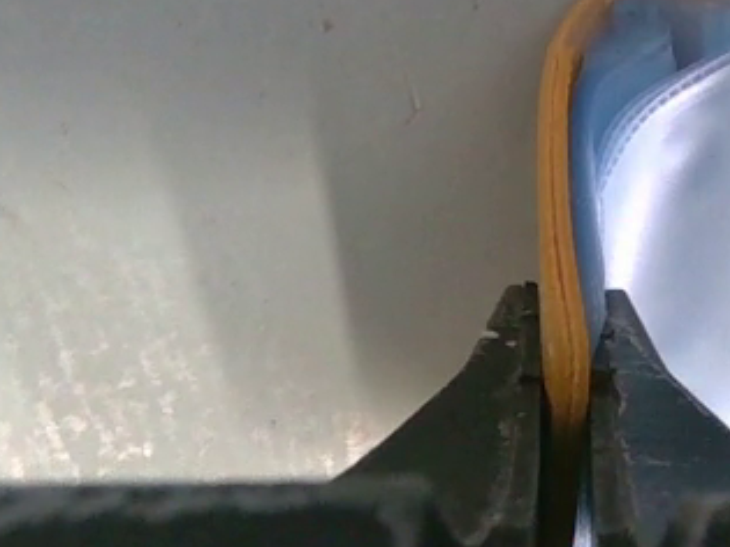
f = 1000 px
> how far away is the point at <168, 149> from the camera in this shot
5.2 inches
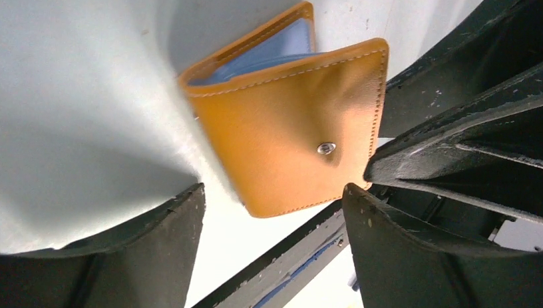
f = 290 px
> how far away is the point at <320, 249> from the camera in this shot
13.8 inches
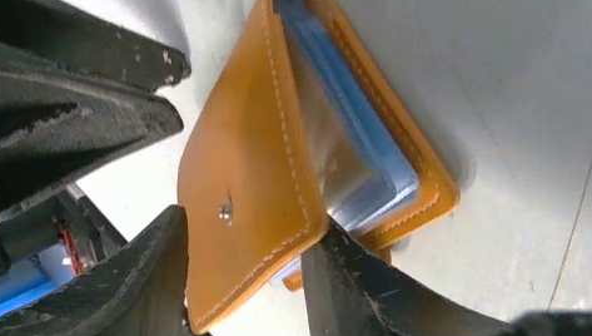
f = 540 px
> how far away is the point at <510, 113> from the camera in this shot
4.8 inches
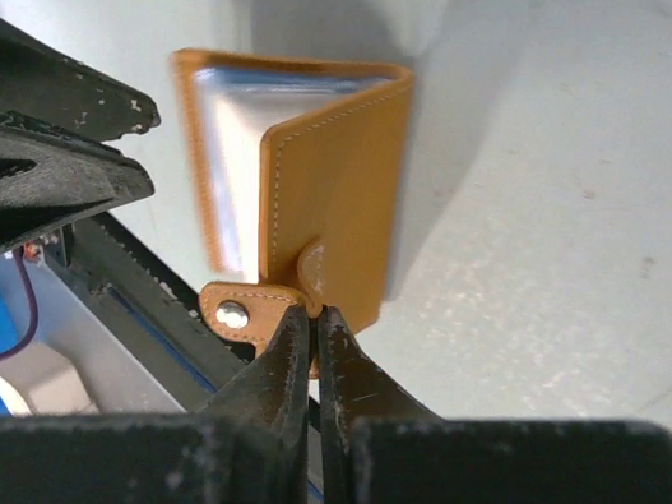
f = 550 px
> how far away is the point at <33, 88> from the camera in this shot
7.5 inches
